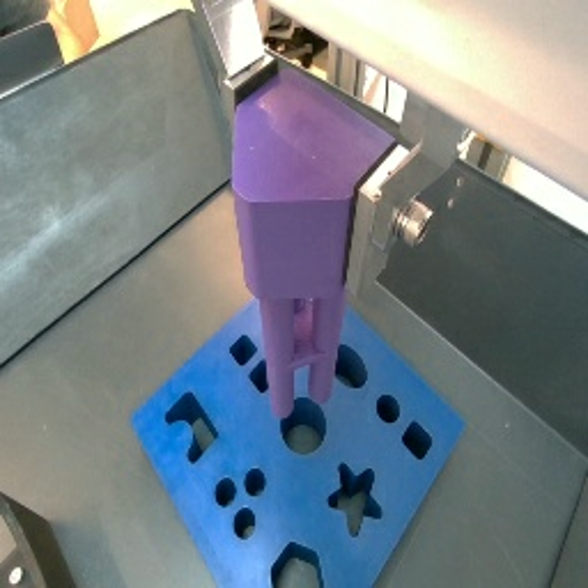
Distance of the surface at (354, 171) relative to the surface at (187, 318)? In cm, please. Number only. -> 38.4
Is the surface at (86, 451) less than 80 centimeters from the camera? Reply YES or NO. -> YES
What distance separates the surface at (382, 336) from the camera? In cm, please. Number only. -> 44.1
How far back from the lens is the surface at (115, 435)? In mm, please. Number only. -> 388
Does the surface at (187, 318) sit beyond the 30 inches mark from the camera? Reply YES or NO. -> NO
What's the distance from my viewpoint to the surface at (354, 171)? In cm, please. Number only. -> 11.1
